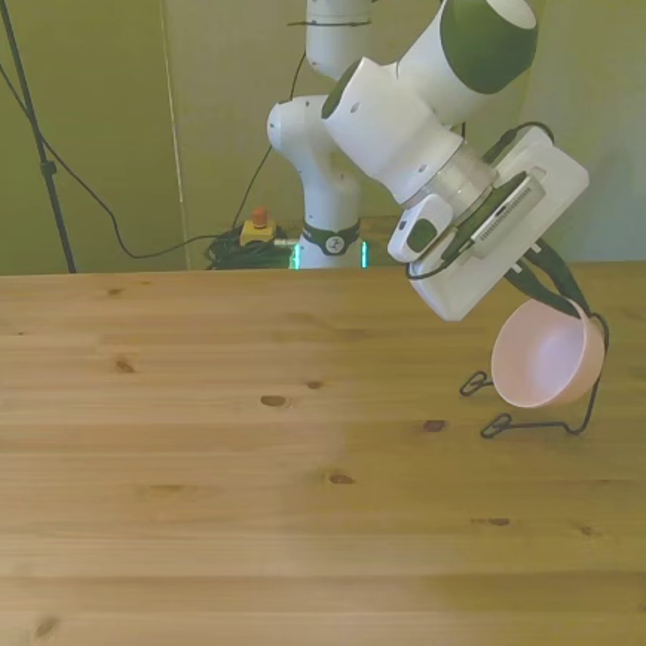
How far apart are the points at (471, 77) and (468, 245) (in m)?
0.158
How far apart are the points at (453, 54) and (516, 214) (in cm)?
16.5
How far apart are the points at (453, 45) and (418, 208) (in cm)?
15.0
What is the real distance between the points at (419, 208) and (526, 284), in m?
0.138
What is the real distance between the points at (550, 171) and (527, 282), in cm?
11.1
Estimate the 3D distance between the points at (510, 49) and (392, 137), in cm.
12.4
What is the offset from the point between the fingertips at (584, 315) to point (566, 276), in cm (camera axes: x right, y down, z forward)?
-2.7, -3.9, -1.5
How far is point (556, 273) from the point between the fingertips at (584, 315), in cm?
5.8
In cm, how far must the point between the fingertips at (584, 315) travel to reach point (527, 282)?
7.4
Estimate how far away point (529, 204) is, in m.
0.580
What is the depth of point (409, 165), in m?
0.562
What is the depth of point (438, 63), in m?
0.561
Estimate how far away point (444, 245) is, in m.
0.579
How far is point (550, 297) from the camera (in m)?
0.598
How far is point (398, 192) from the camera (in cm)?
58.5
